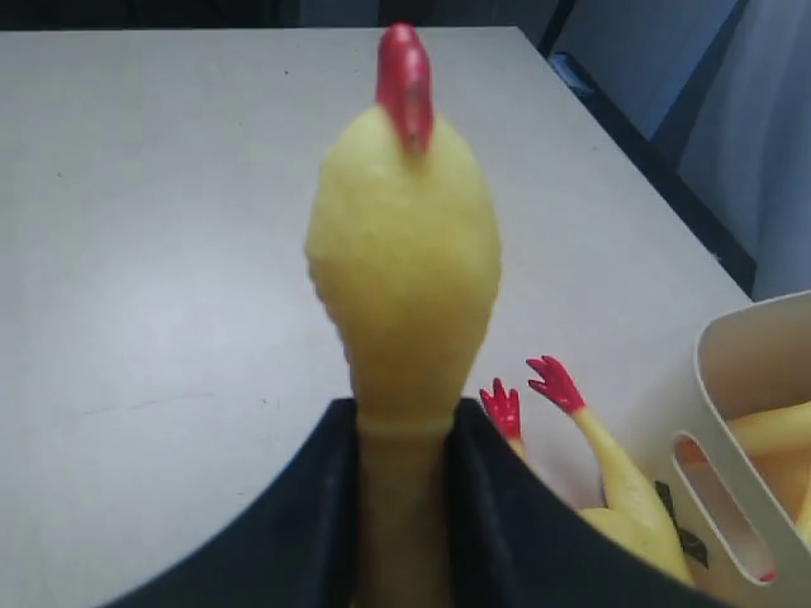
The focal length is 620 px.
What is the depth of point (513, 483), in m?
0.085
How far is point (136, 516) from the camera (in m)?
0.364
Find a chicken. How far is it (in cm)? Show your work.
Position in the image: (403, 241)
Edges: (328, 316), (489, 316)
Size in the image = 489 − 328 = 161 px
Physical size ≈ 2.6 cm
Depth = focal length × physical size / size in the image = 620 × 2.6 / 161 = 10.0 cm
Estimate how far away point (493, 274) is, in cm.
10.3
